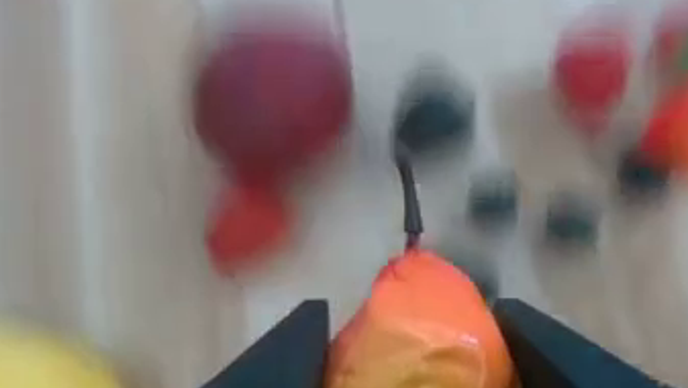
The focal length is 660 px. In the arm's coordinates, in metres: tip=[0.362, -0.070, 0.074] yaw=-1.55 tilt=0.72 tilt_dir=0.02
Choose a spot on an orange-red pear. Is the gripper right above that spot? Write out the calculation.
Orange-red pear: pixel (419, 382)
Where the gripper would land: (420, 329)
Offset right in the picture ≈ -0.003 m
Offset up in the picture ≈ -0.012 m
Picture right, in the arm's axes = (cos(yaw), sin(yaw)) = (cos(-1.55), sin(-1.55)) = (0.021, -1.000)
Picture up, in the arm's axes = (-sin(yaw), cos(yaw)) = (1.000, 0.021)
Move = offset right * picture right + offset up * picture up = -0.003 * (0.021, -1.000) + (-0.012) * (1.000, 0.021) = (-0.012, 0.003) m
New position = tip + move = (0.362, -0.070) + (-0.012, 0.003) = (0.350, -0.067) m
Distance to move = sqrt((-0.012)^2 + 0.003^2) = 0.012 m
Lined up (within 0.02 m)? 0.012 < 0.02, so yes
